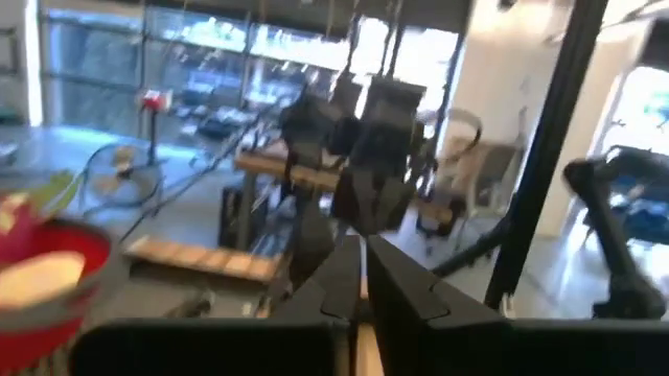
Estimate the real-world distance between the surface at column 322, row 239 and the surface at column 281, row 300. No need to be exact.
14 cm
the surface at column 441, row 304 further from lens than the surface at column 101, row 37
No
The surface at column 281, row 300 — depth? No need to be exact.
62 cm
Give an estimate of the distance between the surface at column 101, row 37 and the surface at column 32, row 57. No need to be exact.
90 cm
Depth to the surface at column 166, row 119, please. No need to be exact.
404 cm
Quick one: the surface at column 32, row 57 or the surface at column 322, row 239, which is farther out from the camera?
The surface at column 32, row 57
